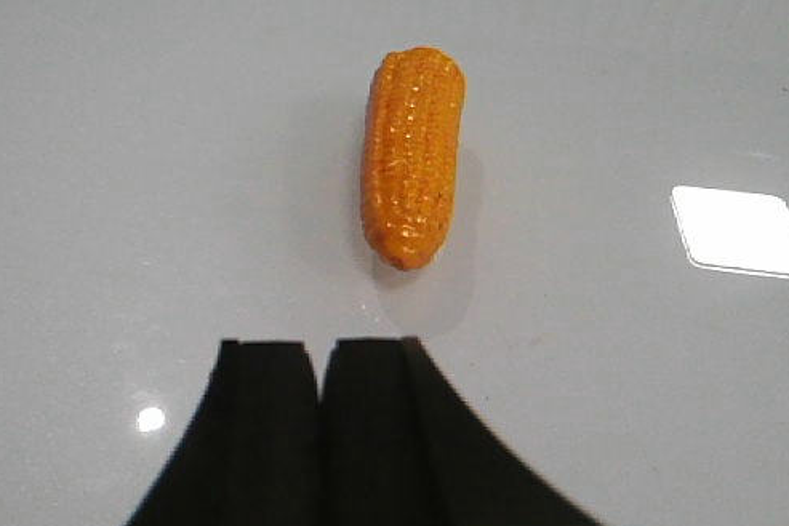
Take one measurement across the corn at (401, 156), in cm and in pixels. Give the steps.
True span ≈ 4.0 cm
Edges: (364, 153), (456, 162)
Span in pixels = sqrt((456 - 364)^2 + (162 - 153)^2) = 92 px
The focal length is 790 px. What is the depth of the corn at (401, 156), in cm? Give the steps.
Depth = focal length * true span / span in pixels = 790 * 4.0 / 92 = 34.3 cm
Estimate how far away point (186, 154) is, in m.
0.382
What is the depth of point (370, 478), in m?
0.085
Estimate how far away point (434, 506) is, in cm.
8.0
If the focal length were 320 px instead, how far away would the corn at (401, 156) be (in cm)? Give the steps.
Depth = focal length * true span / span in pixels = 320 * 4.0 / 92 = 13.9 cm
